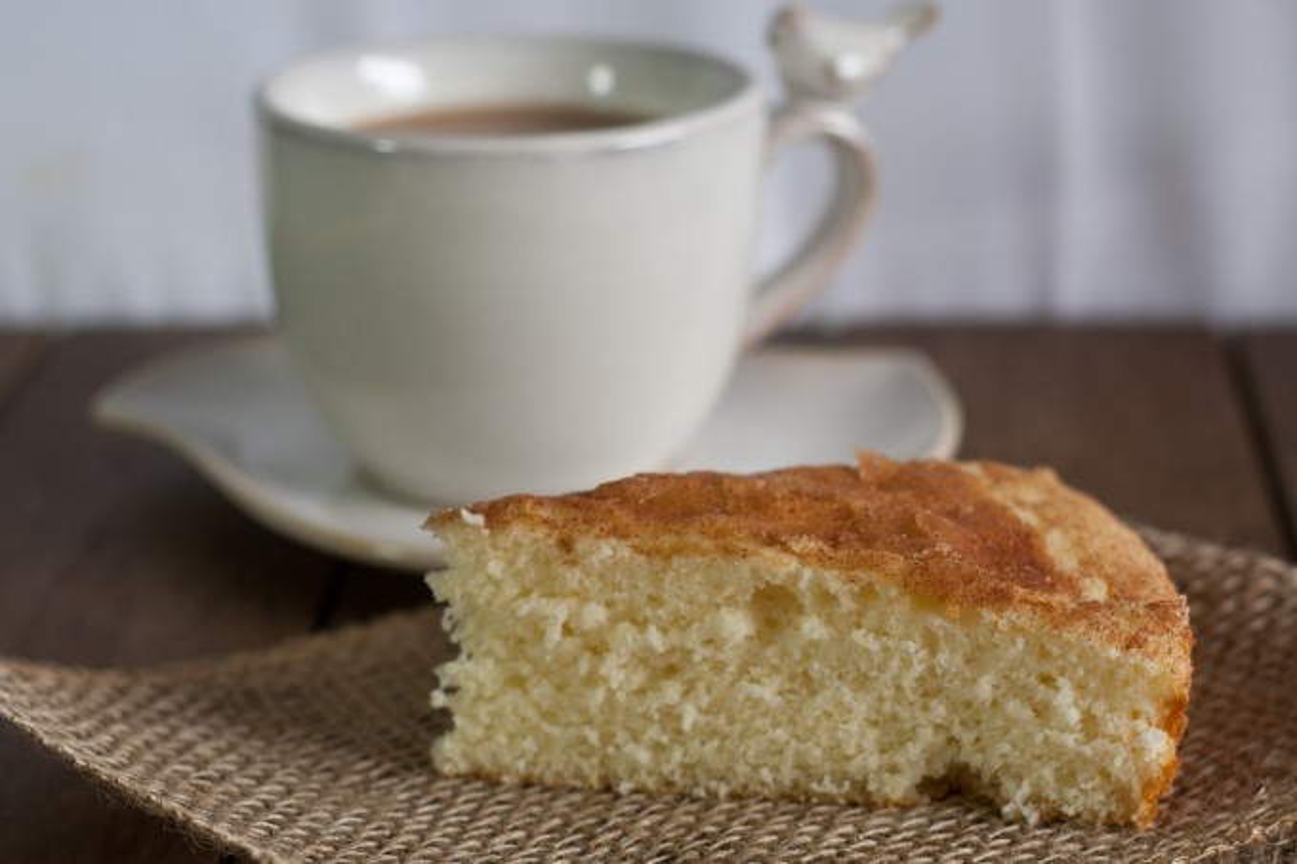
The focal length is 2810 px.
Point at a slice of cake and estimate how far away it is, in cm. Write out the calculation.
Location: (819, 637)
Opposite edges: (447, 620), (1185, 655)
Size in pixels = √((1185 − 447)² + (655 − 620)²) = 739 px
True size ≈ 10.7 cm
Distance = focal length × true size / size in pixels = 2810 × 10.7 / 739 = 40.7 cm
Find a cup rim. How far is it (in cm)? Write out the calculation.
Location: (517, 142)
Opposite edges: (258, 107), (758, 100)
Size in pixels = √((758 − 258)² + (107 − 100)²) = 500 px
True size ≈ 8.4 cm
Distance = focal length × true size / size in pixels = 2810 × 8.4 / 500 = 47.2 cm
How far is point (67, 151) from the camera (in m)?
0.652
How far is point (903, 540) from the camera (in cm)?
40.5
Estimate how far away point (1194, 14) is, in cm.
62.5
